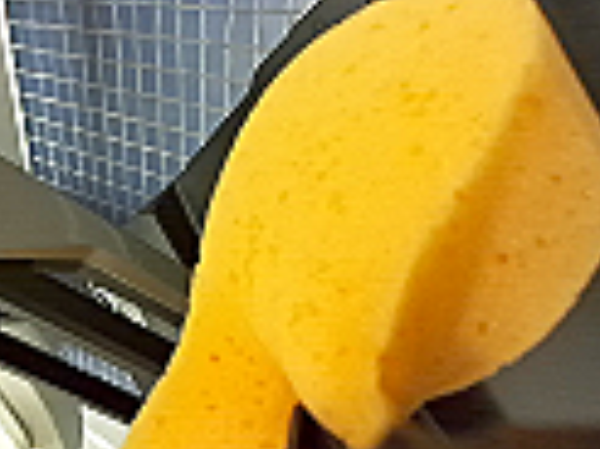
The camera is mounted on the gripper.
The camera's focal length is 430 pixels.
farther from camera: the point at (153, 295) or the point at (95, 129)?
the point at (95, 129)
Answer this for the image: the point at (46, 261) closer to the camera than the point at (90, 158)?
yes
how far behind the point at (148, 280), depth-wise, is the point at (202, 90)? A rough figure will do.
~467 millimeters
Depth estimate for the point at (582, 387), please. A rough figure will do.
~275 millimeters
